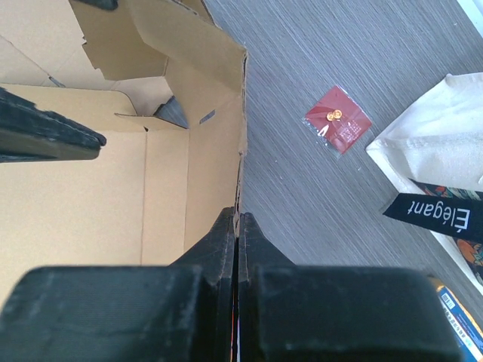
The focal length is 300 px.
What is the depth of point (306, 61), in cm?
37.4
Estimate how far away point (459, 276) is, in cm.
39.1
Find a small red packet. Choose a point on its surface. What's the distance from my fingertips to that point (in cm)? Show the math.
Where the fingertips would meet: at (237, 216), depth ≈ 14.9 cm
Small red packet: at (339, 121), depth ≈ 37.4 cm
Forward = object depth − fingertip depth = 37.4 − 14.9 = 22.5 cm
Right of the fingertips ≈ 12.6 cm
Down from the fingertips ≈ -9.4 cm
Straight-line distance = √(forward² + right² + down²) = √(22.5² + 12.6² + (-9.4)²) = 27.4 cm
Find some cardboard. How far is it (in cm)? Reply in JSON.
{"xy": [136, 205], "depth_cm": 36.0}
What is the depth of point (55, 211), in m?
0.353
